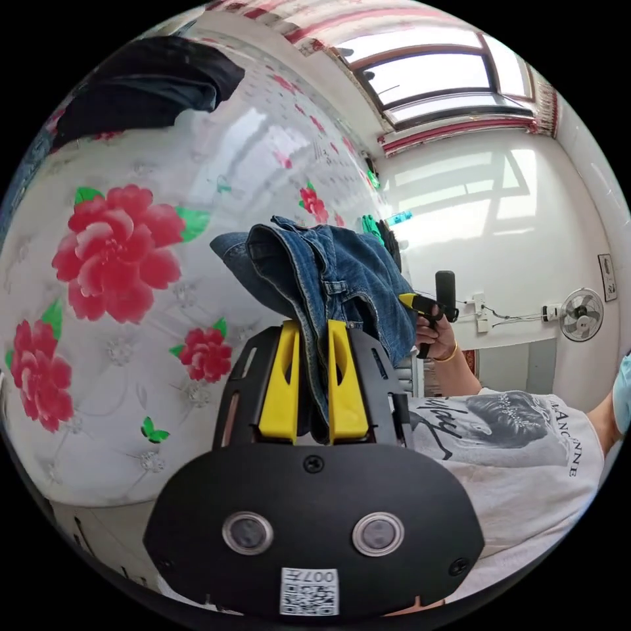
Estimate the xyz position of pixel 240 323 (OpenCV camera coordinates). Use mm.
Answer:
(-120, 4, 276)

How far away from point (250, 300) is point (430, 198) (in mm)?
1889

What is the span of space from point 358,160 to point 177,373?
6.010 feet

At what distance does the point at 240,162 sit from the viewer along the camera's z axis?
0.975ft

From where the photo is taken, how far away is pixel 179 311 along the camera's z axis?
0.661 ft

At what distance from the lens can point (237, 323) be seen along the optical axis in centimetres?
27.1

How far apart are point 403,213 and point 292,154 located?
119.2 cm

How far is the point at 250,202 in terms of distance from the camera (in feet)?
1.036

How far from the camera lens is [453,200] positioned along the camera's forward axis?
3.855 ft

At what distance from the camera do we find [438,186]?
4.051 ft

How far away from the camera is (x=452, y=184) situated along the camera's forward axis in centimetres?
114.5

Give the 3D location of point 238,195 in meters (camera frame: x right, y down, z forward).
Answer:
(-0.153, -0.244, 0.293)

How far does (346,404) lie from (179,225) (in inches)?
12.05

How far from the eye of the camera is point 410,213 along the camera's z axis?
49.22 inches

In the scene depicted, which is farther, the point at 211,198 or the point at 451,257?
the point at 451,257

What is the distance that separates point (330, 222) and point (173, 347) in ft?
1.923

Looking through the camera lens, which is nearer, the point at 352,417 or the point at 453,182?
the point at 352,417

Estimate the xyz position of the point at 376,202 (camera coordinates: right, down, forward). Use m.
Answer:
(0.488, -0.969, 1.292)

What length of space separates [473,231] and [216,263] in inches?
72.20

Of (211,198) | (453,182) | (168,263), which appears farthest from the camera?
(453,182)

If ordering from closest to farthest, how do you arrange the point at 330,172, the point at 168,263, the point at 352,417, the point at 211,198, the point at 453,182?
the point at 352,417, the point at 168,263, the point at 211,198, the point at 330,172, the point at 453,182

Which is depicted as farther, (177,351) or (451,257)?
(451,257)

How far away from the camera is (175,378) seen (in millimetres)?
185
